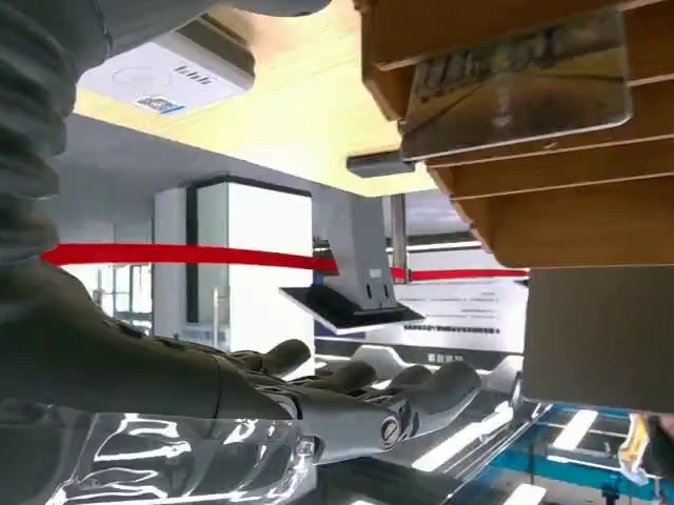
3D dist the surface at (614,32) to the surface at (547,179): 89 millimeters.
the surface at (625,200) depth (from camera): 219 millimeters.
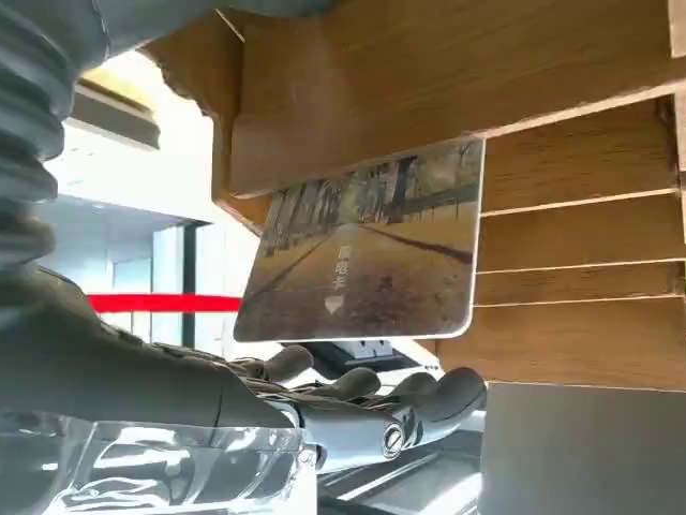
3D dist the surface at (217,53) to the tree-lined path at (368,243): 79 millimeters.
the tree-lined path at (368,243) depth (from camera): 93 millimeters.
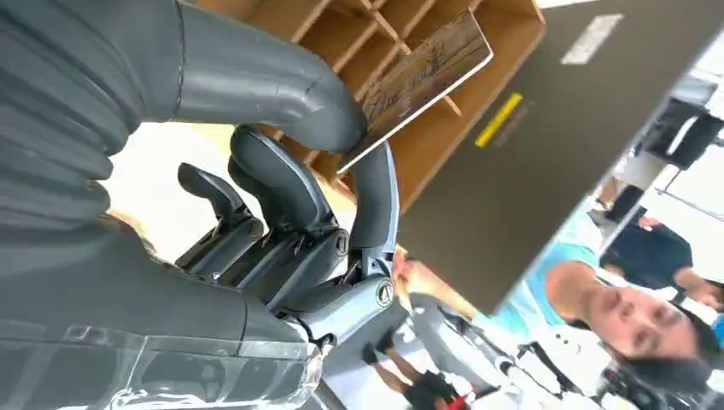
the surface at (389,56) depth (from camera): 248 millimeters.
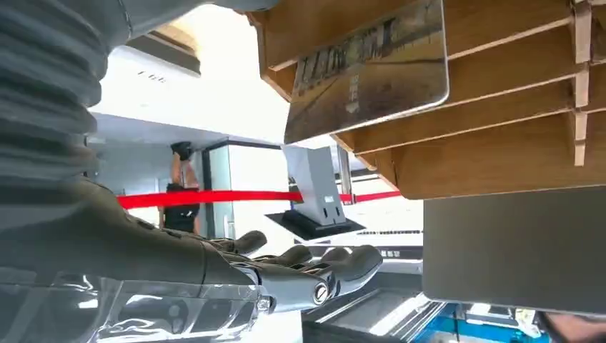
the surface at (412,38) depth (from camera): 92 millimeters.
